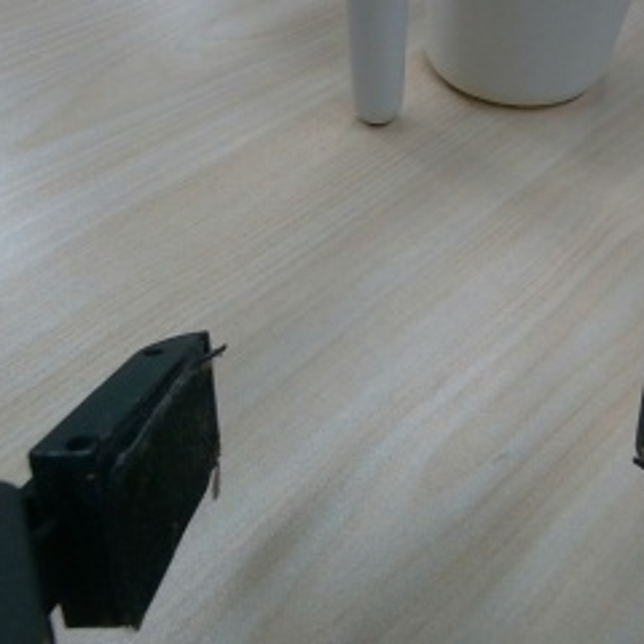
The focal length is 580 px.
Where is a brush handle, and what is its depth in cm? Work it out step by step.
Pixel: (377, 63)
Opposite edges: (350, 63), (403, 63)
Apparent span = 403 − 350 = 53 px
Physical span ≈ 1.7 cm
Depth = focal length × physical span / apparent span = 580 × 1.7 / 53 = 18.6 cm
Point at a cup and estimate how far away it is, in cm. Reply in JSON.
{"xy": [527, 52], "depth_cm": 19.2}
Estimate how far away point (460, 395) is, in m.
0.143
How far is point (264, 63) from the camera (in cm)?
22.9
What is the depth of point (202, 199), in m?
0.183
